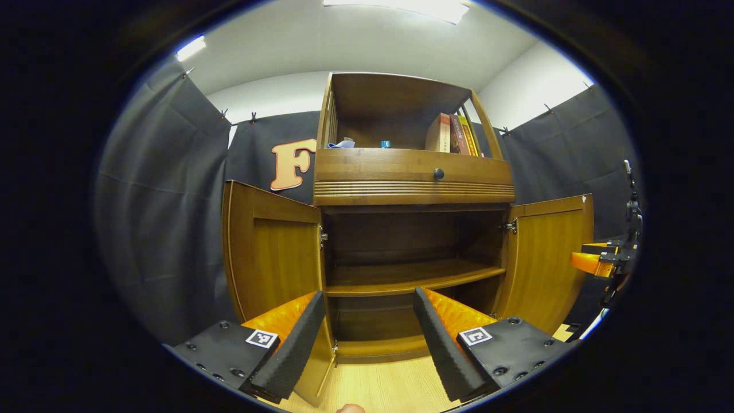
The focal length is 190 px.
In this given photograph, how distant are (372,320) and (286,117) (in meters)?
1.446

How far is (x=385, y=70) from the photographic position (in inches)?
67.10

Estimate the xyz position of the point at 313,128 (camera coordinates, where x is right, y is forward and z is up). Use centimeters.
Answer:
(-31.7, 100.5, 57.0)

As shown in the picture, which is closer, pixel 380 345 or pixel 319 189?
pixel 319 189

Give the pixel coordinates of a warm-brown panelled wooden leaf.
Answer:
(275, 252)

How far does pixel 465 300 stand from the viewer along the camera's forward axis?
640mm

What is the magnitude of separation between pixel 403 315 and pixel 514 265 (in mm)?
558

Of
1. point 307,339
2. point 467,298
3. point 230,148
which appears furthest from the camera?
point 230,148

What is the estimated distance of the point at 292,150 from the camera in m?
0.960

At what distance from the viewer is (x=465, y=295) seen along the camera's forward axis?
0.649m

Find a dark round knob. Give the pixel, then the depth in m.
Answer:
[438, 173], 0.398 m

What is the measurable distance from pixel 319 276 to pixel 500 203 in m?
0.536

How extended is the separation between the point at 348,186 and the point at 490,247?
54.5 centimetres

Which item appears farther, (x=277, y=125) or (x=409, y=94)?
(x=277, y=125)

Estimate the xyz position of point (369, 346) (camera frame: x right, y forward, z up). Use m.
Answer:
(0.016, 0.480, -0.556)

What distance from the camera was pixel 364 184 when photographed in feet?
1.325

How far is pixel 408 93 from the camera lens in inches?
25.13

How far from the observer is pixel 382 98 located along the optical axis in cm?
68.7

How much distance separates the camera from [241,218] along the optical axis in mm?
142
